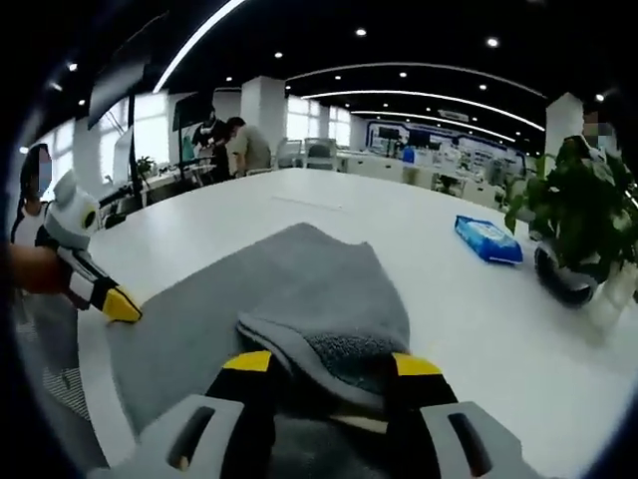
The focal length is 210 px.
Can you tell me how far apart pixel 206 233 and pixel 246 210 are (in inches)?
5.75

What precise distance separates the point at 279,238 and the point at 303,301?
0.158m

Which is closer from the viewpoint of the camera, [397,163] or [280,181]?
[280,181]

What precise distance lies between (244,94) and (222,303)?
16.183 ft

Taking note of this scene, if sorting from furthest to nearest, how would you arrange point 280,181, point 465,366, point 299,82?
point 299,82
point 280,181
point 465,366

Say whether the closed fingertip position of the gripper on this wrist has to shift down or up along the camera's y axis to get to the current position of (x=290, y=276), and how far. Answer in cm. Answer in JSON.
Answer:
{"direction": "up", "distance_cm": 3.1}

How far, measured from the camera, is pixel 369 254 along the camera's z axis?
28.9cm

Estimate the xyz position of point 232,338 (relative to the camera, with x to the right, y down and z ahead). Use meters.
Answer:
(-0.084, 0.072, 0.161)

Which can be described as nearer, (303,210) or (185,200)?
(303,210)

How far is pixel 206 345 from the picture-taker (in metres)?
0.150

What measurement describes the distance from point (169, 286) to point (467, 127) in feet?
24.334

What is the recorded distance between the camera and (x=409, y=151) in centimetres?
277.4

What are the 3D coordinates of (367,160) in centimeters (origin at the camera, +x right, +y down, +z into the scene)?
(50.2, -126.4, 254.0)

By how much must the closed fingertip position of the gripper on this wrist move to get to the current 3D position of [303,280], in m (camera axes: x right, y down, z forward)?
(-0.040, -0.027, 0.110)

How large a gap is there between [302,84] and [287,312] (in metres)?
5.784

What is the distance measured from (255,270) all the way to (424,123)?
7286 mm

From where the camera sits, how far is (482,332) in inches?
6.74

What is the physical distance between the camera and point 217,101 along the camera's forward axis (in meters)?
3.275

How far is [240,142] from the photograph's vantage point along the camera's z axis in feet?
5.703

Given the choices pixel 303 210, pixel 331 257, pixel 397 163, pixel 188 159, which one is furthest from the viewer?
pixel 397 163

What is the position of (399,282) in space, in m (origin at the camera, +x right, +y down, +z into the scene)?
(0.088, 0.033, 0.252)

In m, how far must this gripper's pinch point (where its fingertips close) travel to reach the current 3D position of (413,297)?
0.131

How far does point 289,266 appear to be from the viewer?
0.860 feet

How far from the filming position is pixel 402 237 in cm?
37.8

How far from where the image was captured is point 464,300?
21.9 centimetres

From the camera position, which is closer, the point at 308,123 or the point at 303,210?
the point at 303,210

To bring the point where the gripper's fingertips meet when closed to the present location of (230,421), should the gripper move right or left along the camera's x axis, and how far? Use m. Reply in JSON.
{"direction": "left", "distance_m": 0.042}
